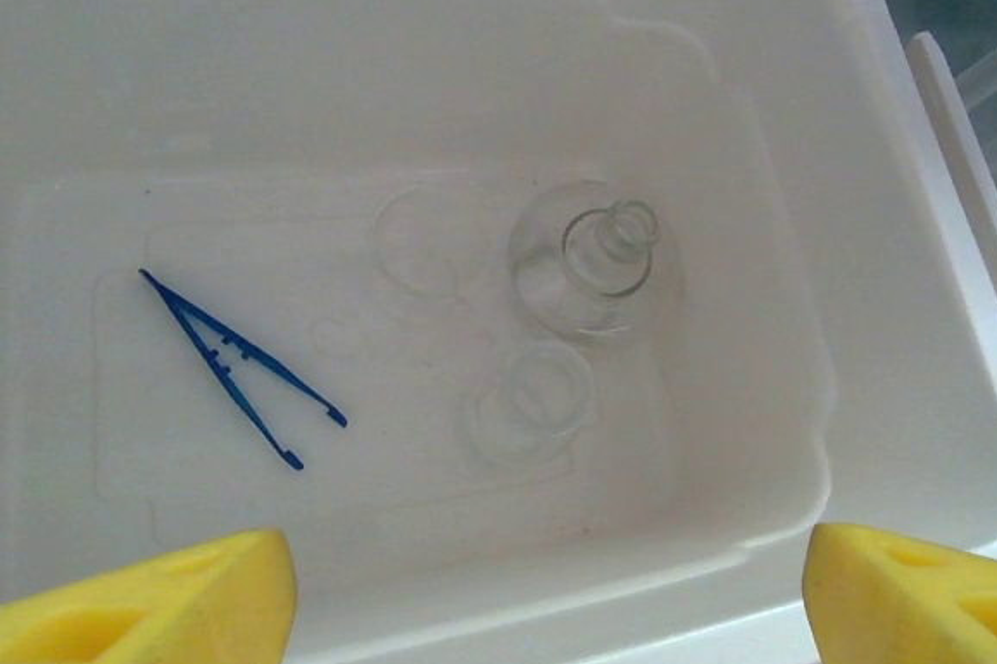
Prompt: Which side of the fingers is the translucent box located at (968, 321) on, and how far over? I need it in cm. Answer in JSON. Count right as positive.
Response: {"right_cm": 12}

Prompt: What advance is still needed to bring the fingertips level with the translucent box located at (968, 321)? I need it in cm. Answer in JSON.
Response: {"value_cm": 9}

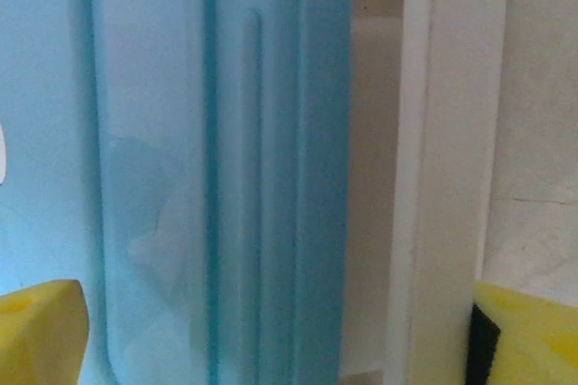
Prompt: Which side of the fingers is the white side latch located at (441, 170) on, and how far over? I need it in cm. Answer in JSON. Positive means right.
Response: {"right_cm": 3}

